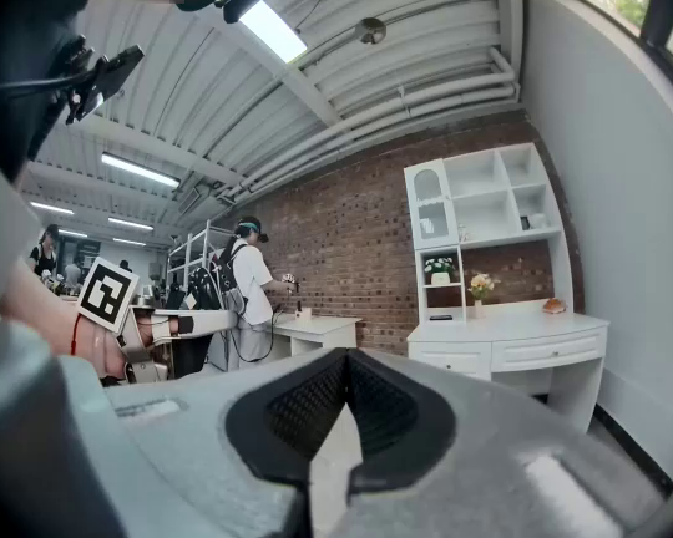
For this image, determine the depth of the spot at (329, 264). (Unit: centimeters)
196.3 centimeters

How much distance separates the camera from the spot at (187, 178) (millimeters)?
2615 millimeters

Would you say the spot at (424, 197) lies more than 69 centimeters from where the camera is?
yes

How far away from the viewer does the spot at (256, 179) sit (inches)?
96.0 inches

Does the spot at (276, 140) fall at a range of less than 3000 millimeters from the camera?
yes

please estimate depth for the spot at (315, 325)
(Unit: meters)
1.453 meters

